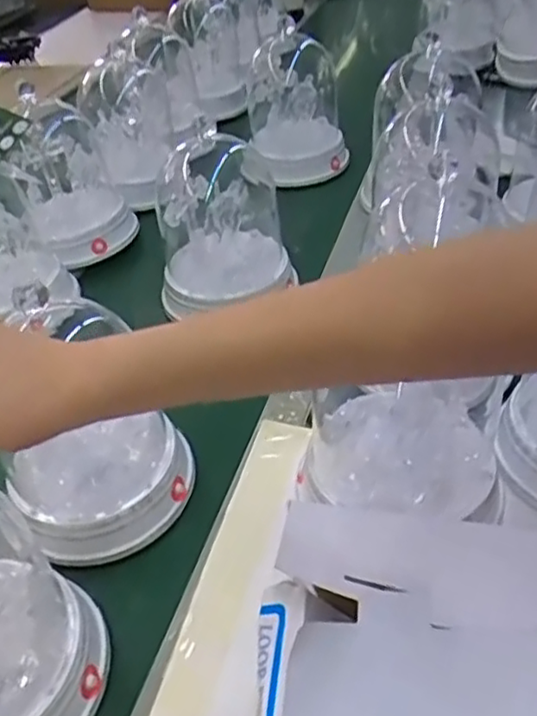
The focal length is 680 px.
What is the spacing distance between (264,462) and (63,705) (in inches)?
9.16

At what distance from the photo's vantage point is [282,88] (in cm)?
93.4

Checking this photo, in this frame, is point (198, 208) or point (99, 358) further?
point (198, 208)

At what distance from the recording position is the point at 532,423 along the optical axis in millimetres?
524

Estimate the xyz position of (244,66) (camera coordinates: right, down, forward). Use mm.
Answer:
(-39, -481, 1115)

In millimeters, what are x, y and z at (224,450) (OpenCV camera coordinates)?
(-38, 79, 585)

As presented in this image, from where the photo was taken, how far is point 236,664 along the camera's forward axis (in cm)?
44.2

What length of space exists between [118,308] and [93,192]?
0.150 m

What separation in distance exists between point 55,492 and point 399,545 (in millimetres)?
265

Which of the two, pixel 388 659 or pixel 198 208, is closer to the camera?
pixel 388 659

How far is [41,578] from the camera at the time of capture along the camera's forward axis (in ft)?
1.481

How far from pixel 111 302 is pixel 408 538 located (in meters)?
0.579

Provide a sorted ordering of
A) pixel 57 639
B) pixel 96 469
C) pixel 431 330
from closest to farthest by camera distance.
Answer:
1. pixel 431 330
2. pixel 57 639
3. pixel 96 469

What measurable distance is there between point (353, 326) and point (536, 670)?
203mm

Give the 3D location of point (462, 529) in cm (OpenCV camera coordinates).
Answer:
(11.6, 10.3, 41.2)

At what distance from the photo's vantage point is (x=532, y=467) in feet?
1.672

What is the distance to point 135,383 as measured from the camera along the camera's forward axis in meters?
0.319

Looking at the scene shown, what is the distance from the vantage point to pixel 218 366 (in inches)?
12.22

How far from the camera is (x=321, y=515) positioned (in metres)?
0.424

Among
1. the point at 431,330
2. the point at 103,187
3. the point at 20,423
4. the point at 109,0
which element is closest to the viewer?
the point at 431,330

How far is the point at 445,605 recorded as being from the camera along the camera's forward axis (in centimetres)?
37.2

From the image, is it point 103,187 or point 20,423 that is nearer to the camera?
point 20,423

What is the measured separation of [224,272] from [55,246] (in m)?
0.227
